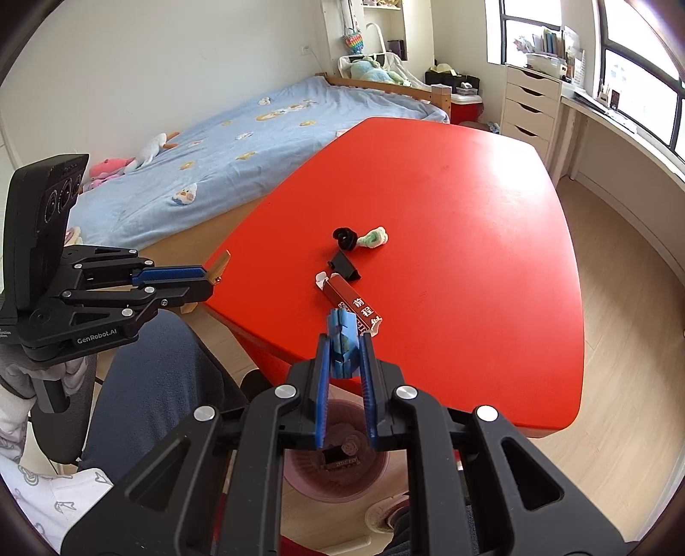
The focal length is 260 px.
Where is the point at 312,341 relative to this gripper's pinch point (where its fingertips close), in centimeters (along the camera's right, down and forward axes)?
(-3.2, 2.9, 13.3)

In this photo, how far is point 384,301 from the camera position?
0.930ft

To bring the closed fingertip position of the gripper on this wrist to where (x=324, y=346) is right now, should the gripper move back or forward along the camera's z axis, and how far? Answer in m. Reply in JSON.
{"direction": "back", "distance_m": 0.024}

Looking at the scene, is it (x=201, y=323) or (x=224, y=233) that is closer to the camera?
(x=224, y=233)

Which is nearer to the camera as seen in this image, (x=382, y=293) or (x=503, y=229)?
(x=382, y=293)

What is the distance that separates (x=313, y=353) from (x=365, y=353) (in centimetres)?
16.7

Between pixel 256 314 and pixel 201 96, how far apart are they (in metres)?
1.73

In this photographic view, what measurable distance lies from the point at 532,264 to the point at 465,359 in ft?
0.57

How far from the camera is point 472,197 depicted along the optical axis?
38.9cm

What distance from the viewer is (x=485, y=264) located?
29.7 centimetres

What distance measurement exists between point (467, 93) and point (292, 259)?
83.62 inches

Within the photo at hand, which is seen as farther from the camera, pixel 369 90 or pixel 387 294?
pixel 369 90

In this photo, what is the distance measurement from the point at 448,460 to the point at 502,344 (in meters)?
0.23

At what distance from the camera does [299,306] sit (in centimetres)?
29.3

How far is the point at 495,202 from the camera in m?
0.38

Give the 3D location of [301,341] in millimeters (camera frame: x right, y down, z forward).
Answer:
(-43, 66, 263)

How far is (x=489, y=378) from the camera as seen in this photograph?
0.684ft

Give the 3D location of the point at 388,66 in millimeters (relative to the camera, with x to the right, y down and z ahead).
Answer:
(323, -1499, 1413)

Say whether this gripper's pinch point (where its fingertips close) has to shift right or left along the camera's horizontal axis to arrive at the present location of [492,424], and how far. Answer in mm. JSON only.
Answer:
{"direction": "right", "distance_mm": 40}

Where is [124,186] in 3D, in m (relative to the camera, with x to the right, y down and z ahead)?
(-1.118, -0.465, 0.942)

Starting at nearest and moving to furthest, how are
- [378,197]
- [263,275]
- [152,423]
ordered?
[152,423] → [263,275] → [378,197]

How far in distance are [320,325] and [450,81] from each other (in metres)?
2.17

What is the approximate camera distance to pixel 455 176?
1.422 ft

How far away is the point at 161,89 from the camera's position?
1.03 m

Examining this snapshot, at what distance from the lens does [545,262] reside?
0.28 meters

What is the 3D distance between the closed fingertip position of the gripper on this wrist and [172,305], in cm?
11.7

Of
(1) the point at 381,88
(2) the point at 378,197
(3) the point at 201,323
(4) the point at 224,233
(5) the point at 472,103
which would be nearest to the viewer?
(2) the point at 378,197
